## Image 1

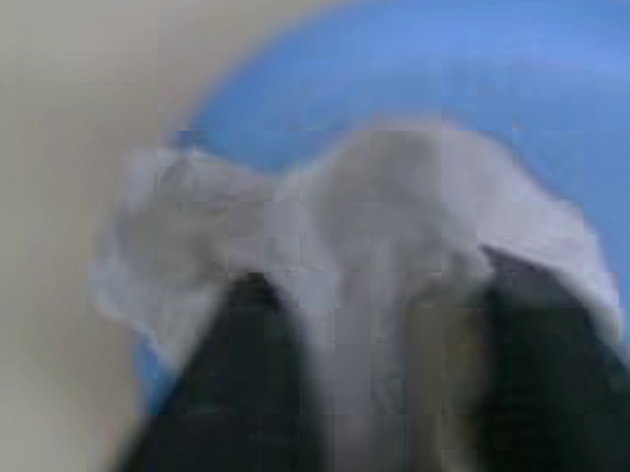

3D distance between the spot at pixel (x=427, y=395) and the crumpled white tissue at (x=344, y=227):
0.8 inches
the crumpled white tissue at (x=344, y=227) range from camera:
3.8 inches
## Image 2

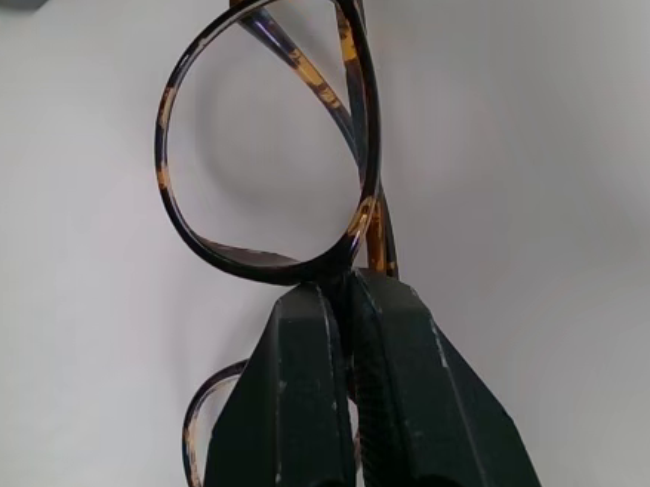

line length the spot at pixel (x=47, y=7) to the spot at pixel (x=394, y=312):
4.6 inches
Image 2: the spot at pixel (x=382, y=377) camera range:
2.8 inches
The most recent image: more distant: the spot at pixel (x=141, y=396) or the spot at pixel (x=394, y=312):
the spot at pixel (x=141, y=396)
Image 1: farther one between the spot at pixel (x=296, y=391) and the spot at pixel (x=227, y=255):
the spot at pixel (x=227, y=255)
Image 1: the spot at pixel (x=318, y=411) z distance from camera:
3.3 inches
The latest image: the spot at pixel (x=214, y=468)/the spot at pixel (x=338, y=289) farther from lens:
the spot at pixel (x=338, y=289)
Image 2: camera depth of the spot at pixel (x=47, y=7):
5.4 inches
